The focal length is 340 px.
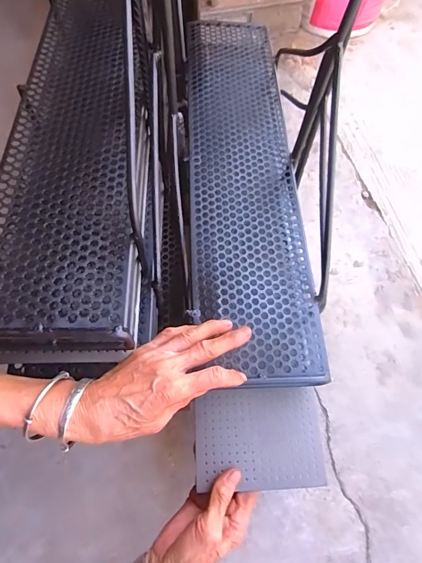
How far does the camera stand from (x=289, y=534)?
0.441 meters

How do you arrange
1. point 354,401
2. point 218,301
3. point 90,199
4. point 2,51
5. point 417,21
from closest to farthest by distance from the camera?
point 90,199
point 218,301
point 354,401
point 2,51
point 417,21

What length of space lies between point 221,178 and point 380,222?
0.346m

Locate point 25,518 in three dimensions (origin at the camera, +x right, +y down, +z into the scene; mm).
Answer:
(-250, 320, 458)

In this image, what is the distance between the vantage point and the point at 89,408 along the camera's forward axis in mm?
283

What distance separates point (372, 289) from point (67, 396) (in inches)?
19.60

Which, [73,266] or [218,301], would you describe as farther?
[218,301]

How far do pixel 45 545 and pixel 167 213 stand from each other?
48.6 cm

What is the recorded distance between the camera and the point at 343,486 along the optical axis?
459mm

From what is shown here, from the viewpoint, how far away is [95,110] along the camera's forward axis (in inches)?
16.15

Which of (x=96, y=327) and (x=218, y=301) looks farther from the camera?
(x=218, y=301)

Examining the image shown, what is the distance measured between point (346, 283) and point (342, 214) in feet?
0.464

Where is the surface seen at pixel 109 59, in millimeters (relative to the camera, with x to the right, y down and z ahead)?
(-134, -294, 449)

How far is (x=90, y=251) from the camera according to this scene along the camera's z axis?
32.3 cm

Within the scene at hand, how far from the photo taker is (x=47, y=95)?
16.23 inches

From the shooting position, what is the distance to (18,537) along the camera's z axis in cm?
44.7

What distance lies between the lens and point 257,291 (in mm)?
396

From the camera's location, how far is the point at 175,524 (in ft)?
1.204

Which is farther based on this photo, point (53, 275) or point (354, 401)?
point (354, 401)

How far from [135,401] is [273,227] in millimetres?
267

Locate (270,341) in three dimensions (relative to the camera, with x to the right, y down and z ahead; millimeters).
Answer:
(64, 65, 370)

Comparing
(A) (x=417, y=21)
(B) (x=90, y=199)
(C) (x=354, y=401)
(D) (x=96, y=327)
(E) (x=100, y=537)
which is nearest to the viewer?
(D) (x=96, y=327)

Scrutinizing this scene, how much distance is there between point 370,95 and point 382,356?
0.632m
